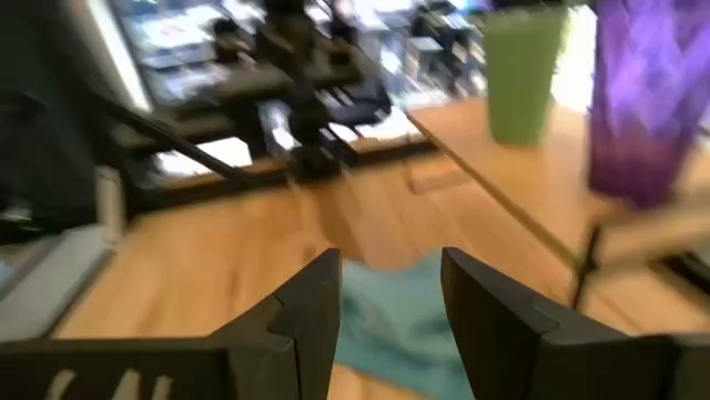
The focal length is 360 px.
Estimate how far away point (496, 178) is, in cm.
34.1
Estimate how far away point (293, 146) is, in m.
0.695
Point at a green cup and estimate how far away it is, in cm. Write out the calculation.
Pixel: (524, 32)
Edges: (486, 72), (551, 76)
Size in the image = sqrt((551 - 486)^2 + (76 - 72)^2) = 65 px
Physical size ≈ 6.2 cm
Distance from the camera = focal length * physical size / size in the image = 360 * 6.2 / 65 = 34.3 cm
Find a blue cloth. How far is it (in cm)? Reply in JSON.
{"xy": [395, 339], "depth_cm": 32.3}
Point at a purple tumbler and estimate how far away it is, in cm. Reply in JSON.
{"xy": [651, 76], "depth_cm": 22.9}
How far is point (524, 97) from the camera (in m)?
0.364
